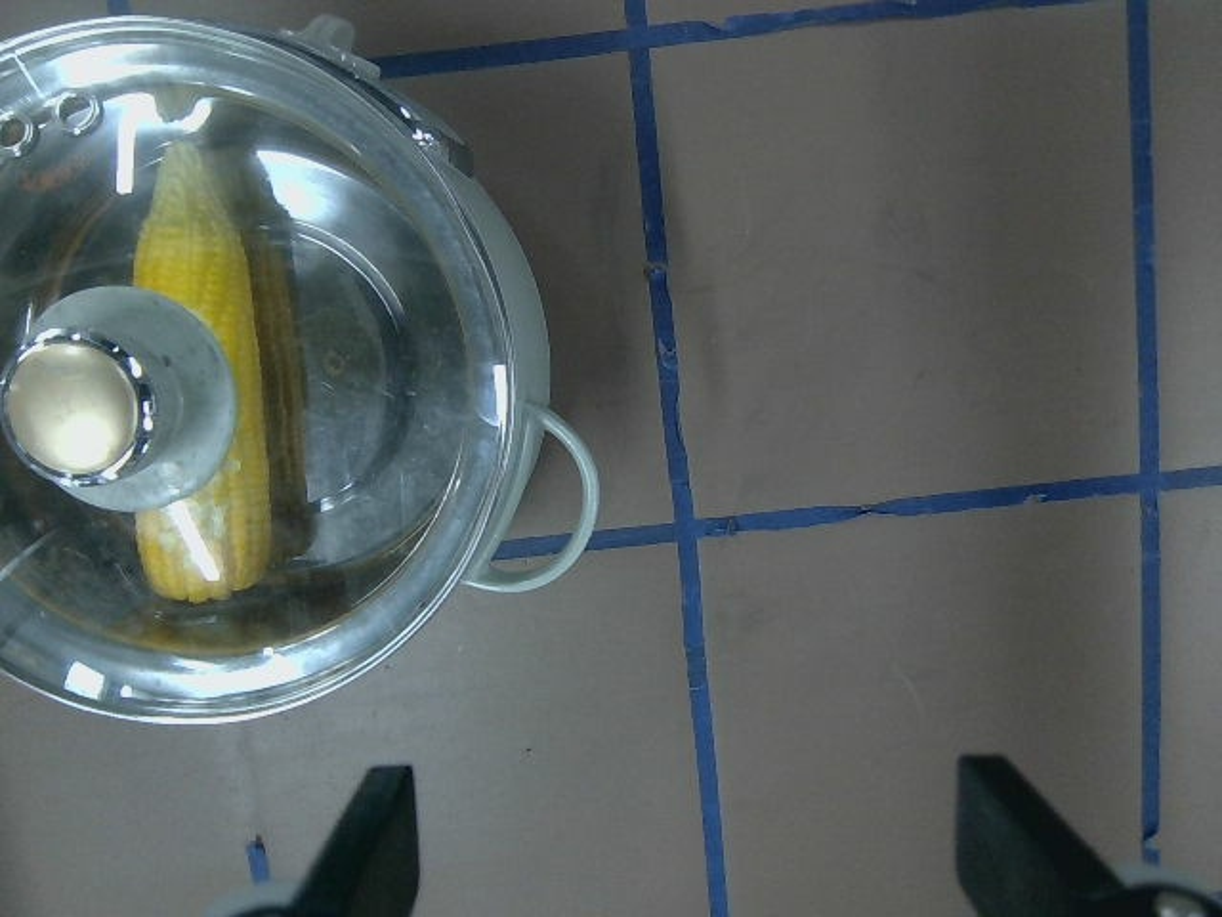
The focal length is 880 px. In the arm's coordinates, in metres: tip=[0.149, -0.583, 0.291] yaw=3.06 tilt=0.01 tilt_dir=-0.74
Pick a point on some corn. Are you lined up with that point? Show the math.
Corn: at (233, 497)
Spot straight below the gripper: (645, 523)
Gap right in the picture ≈ -0.158 m
Gap up in the picture ≈ 0.031 m
Picture right, in the arm's axes = (cos(yaw), sin(yaw)) = (cos(3.06), sin(3.06)) = (-0.997, 0.082)
Picture up, in the arm's axes = (-sin(yaw), cos(yaw)) = (-0.082, -0.997)
Move = gap right × picture right + gap up × picture up = -0.158 × (-0.997, 0.082) + 0.031 × (-0.082, -0.997) = (0.155, -0.044) m
Target = tip + move = (0.149, -0.583) + (0.155, -0.044) = (0.304, -0.627) m
Length of the move = √(0.155² + (-0.044)²) = 0.161 m
Lined up (within 0.02 m)? 0.161 ≥ 0.02, so no
